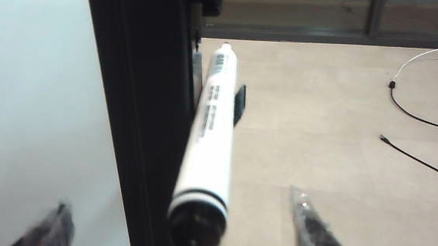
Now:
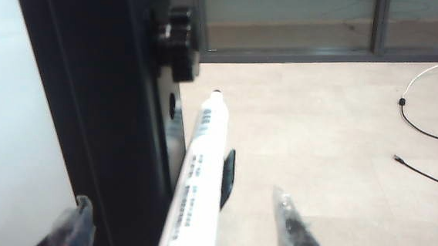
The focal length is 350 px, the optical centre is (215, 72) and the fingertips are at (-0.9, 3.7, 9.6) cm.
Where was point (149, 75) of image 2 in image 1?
[184, 8]
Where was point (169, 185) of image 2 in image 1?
[193, 105]
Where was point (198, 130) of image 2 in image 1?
[213, 69]
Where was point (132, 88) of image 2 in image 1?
[172, 17]
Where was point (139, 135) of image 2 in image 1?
[175, 58]
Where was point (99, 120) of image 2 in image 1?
[142, 44]
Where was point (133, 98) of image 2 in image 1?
[172, 25]
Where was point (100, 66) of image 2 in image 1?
out of view
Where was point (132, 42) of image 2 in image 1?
out of view
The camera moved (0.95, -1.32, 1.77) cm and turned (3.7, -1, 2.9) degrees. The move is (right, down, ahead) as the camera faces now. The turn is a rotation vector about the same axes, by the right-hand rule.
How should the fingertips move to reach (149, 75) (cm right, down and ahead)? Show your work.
In image 1: (184, 8)
Lens distortion: small
With the camera's turn undone = (184, 8) rotated by (-3.7, 1, -2.9) degrees = (188, 33)
Disparity in y = 33 - 75 = -42 px
Pixels from centre = 33 - 72 = -39 px
Depth = (focal length × move down - pixels from centre × move ahead) / disparity = (350 × (-1.32) - (-39) × 1.77) / (-42) = (-462 - (-69.03)) / (-42) = -392.97 / (-42) = 9.4 cm
Right of the camera = (x - centre x) × depth / focal length = (149 - 215) × 9.4 / 350 = -1.8 cm
Down from the camera = (y - centre y) × depth / focal length = (75 - 72) × 9.4 / 350 = 0.1 cm
Offset = (right, down, depth) - fingertips = (-1.8, 0.1, 9.4) - (-0.9, 3.7, 9.6) = (-0.9, -3.6, -0.2) cm
If I closed now, would that point be between the fingertips? no
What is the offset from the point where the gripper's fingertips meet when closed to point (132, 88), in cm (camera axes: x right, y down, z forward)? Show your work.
In image 1: (172, 17)
Lens distortion: small
With the camera's turn undone = (172, 17) rotated by (-3.7, 1, -2.9) degrees = (176, 42)
Disparity in y = 42 - 88 = -46 px
Pixels from centre = 42 - 72 = -30 px
Depth = (focal length × move down - pixels from centre × move ahead) / disparity = (350 × (-1.32) - (-30) × 1.77) / (-46) = (-462 - (-53.1)) / (-46) = -408.9 / (-46) = 8.9 cm
Right of the camera = (x - centre x) × depth / focal length = (132 - 215) × 8.9 / 350 = -2.1 cm
Down from the camera = (y - centre y) × depth / focal length = (88 - 72) × 8.9 / 350 = 0.4 cm
Offset = (right, down, depth) - fingertips = (-2.1, 0.4, 8.9) - (-0.9, 3.7, 9.6) = (-1.2, -3.3, -0.7) cm
If I closed now, would that point be between the fingertips? no
